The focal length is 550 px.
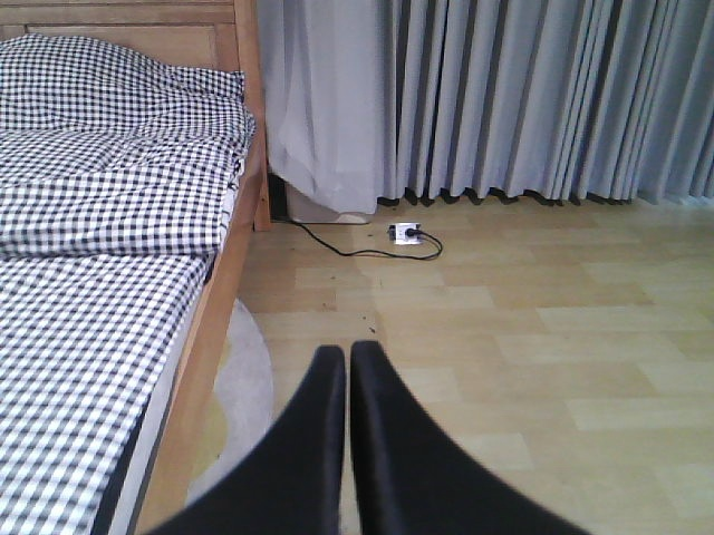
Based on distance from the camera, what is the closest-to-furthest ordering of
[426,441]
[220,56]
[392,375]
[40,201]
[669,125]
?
[426,441]
[392,375]
[40,201]
[220,56]
[669,125]

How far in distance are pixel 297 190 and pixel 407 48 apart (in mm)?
640

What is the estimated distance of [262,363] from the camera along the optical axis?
4.764 ft

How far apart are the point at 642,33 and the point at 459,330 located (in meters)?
1.309

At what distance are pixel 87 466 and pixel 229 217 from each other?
62.6cm

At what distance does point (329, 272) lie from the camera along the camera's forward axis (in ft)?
6.097

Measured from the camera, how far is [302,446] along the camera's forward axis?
7.9 centimetres

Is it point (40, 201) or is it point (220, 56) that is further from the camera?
point (220, 56)

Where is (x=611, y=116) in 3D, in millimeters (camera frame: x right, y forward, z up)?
(1024, 2145, 495)

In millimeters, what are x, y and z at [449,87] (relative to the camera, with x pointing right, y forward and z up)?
(383, 2056, 585)

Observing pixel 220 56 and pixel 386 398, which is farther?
pixel 220 56

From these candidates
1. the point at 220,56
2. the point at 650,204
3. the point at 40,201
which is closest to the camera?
the point at 40,201

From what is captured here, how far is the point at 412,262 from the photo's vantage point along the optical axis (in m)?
1.921

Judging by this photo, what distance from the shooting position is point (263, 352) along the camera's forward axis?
1488mm

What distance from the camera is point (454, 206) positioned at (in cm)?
231.0

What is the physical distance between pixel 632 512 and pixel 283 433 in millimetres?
1281

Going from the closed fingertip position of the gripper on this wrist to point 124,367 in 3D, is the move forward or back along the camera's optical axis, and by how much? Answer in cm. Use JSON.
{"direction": "forward", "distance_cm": 63.7}

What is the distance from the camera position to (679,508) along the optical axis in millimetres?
1115

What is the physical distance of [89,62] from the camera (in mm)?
1603

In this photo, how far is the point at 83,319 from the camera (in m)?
0.841

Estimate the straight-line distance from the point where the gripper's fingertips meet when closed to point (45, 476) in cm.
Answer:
62.7

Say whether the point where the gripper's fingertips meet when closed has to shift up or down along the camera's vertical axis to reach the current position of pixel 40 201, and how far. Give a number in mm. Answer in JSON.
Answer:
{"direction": "up", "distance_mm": 110}

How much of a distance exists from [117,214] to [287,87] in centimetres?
108.1

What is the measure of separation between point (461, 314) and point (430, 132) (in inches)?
31.94

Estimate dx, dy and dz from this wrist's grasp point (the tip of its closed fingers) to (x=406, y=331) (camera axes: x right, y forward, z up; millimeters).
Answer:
(176, 1470, -220)

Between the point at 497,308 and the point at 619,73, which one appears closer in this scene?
the point at 497,308

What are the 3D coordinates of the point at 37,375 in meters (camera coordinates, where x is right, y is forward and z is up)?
(-0.408, 0.738, -0.172)
